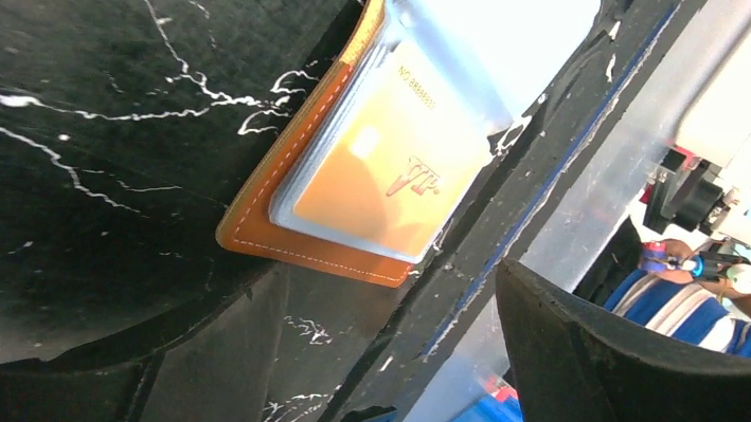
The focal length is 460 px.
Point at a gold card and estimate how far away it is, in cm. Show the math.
Location: (407, 158)
Opposite edges: (358, 237), (449, 87)
Apparent span = √((449 − 358)² + (237 − 87)²) = 175 px
Actual span ≈ 5.6 cm
Distance from the camera = focal length × actual span / apparent span = 460 × 5.6 / 175 = 14.7 cm
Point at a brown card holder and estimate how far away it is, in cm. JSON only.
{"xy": [248, 236], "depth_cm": 12.2}
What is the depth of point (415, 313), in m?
0.282
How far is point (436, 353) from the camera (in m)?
0.349
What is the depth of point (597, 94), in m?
0.305
